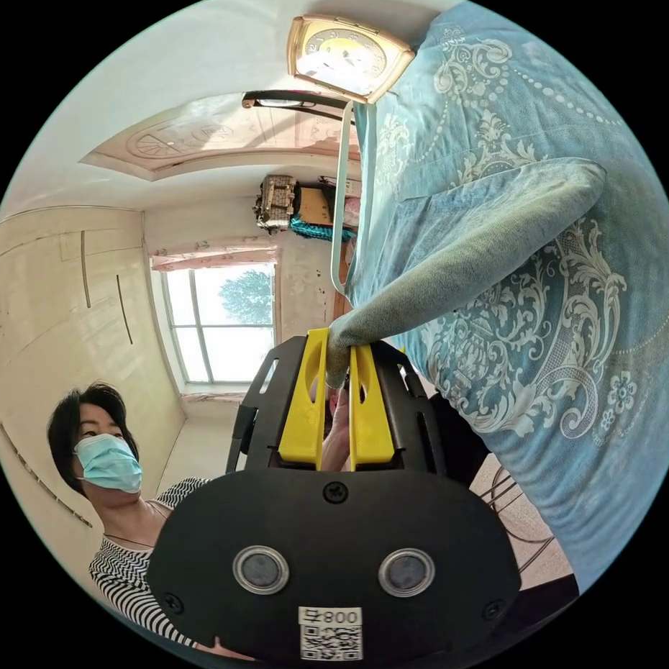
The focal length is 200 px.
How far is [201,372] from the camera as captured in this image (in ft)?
13.439

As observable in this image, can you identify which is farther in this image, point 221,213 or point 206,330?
point 206,330

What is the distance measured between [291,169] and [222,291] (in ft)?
8.292

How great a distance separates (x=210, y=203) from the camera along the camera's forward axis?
2538 mm

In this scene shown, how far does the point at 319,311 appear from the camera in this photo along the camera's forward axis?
3.727m

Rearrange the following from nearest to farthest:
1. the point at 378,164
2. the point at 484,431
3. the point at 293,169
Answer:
the point at 484,431 → the point at 378,164 → the point at 293,169

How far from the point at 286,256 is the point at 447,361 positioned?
3.300m

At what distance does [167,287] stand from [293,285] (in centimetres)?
267.3

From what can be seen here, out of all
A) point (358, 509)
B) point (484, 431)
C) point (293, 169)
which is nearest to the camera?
point (358, 509)

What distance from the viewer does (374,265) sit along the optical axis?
0.726 meters

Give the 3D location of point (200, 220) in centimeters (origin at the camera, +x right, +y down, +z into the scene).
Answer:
(-224.1, -190.5, 261.3)

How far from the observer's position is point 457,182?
0.971ft

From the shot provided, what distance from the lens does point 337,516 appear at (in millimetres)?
38

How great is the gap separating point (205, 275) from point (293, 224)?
211.6 cm

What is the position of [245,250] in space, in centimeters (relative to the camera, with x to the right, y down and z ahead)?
(-147.1, -138.6, 298.9)

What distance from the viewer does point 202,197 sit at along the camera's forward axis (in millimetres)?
2327

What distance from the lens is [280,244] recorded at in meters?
3.071

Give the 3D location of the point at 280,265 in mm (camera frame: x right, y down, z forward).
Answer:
(-907, -1161, 3227)

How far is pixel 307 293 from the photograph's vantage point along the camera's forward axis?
139.05 inches

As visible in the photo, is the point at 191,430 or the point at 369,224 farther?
the point at 191,430

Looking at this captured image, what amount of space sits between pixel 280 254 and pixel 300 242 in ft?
1.227

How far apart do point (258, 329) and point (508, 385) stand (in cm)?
404.4
